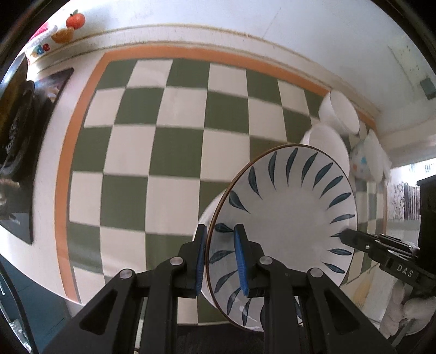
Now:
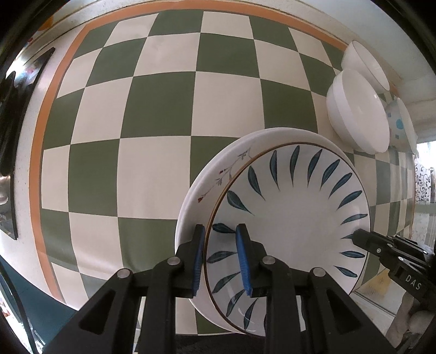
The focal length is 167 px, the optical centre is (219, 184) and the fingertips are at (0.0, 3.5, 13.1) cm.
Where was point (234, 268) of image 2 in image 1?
[232, 266]
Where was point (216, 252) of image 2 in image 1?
[216, 251]
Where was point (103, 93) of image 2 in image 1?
[130, 135]
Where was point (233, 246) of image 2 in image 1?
[231, 245]
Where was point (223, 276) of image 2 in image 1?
[222, 275]
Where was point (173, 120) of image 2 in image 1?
[188, 166]
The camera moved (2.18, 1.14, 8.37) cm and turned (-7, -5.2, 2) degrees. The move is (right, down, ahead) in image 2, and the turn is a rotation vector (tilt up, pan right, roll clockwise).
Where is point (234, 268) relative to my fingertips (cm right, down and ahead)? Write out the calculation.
Same point in image 1: (232, 266)
Lens distortion: too large to triangulate
Depth by eye ≈ 12.6 cm
Right of the camera ≈ 1.3 cm
Down from the camera ≈ 6.9 cm
From the fingertips = (right, down, depth) − fingertips = (1.3, 6.9, 12.6) − (0.0, 3.5, 13.1) = (1.3, 3.4, -0.5) cm
If I closed now, would that point be between the fingertips? no
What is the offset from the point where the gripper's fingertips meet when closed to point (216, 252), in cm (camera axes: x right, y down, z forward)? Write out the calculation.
Same point in image 1: (216, 251)
Lens distortion: too large to triangulate
Depth by eye ≈ 12.0 cm
Right of the camera ≈ -0.2 cm
Down from the camera ≈ 5.1 cm
From the fingertips = (right, down, depth) − fingertips = (-0.2, 5.1, 12.0) − (0.0, 3.5, 13.1) = (-0.2, 1.6, -1.1) cm
If I closed now, would that point be between the fingertips? maybe
